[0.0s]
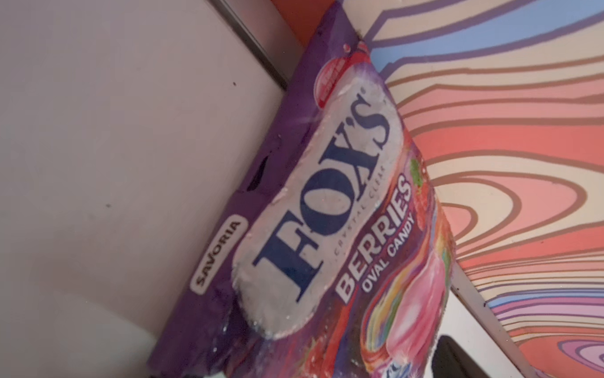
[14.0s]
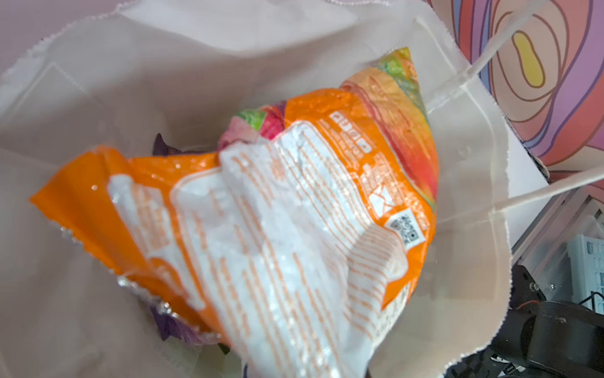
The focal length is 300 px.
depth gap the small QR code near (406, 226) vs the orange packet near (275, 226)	0.032 meters.
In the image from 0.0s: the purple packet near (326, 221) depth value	0.097 meters.
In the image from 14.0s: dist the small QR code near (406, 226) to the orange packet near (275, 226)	0.052 meters.
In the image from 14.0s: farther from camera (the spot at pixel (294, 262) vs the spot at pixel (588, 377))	The spot at pixel (588, 377).
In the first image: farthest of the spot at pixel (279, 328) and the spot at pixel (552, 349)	The spot at pixel (552, 349).
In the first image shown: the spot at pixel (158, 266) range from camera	0.092 meters.
